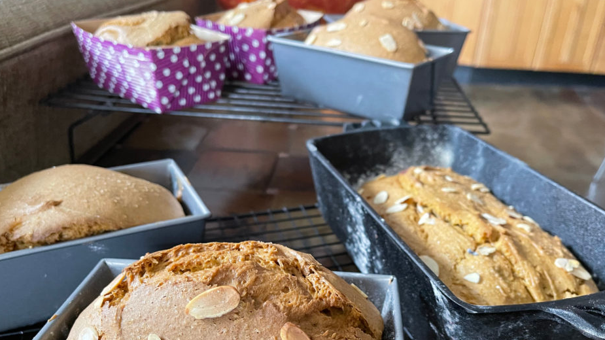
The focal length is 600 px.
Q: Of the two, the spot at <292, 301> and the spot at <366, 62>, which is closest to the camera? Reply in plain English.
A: The spot at <292, 301> is closer to the camera.
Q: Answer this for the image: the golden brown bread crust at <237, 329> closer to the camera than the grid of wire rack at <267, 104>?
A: Yes.
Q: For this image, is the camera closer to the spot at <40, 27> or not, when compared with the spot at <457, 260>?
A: No.
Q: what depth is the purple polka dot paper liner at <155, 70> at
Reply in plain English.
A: Somewhere near 438 mm.
